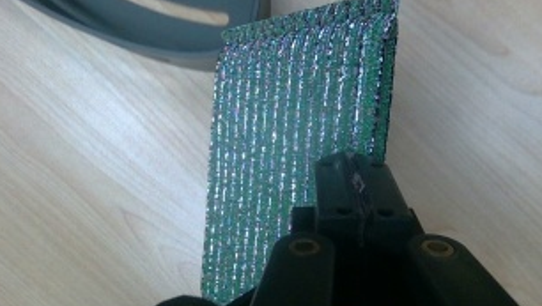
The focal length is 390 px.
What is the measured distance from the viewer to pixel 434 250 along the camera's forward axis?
0.071 m

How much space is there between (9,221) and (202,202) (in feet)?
0.395

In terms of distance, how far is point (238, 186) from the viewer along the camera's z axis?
176 millimetres

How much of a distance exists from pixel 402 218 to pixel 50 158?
0.762 ft

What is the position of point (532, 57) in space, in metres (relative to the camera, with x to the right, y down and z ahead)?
(0.152, -0.056, 0.211)

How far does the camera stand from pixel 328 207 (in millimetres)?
83

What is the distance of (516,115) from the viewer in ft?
0.699

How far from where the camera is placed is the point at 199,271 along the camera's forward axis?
0.238 metres

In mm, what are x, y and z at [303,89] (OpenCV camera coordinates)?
(13, -24, 145)

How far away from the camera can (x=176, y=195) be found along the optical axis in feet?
0.782

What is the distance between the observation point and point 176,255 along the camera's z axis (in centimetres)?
24.0

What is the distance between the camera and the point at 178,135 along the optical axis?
23.7 centimetres

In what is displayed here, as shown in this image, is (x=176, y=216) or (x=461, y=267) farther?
(x=176, y=216)

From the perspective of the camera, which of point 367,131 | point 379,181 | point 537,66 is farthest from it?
point 537,66

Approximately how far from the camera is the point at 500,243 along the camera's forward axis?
21.7 cm

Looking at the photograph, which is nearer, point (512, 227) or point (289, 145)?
point (289, 145)

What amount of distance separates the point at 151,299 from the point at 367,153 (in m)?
0.185

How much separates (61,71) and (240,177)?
14.2 cm

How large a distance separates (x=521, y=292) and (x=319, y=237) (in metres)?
0.212

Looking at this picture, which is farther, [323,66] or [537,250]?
[537,250]

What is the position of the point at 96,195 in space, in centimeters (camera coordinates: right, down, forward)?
(-10.5, 2.6, 24.4)

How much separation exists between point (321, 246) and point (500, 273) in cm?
20.2

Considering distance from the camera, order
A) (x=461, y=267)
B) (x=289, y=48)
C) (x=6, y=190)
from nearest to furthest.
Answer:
(x=461, y=267), (x=289, y=48), (x=6, y=190)
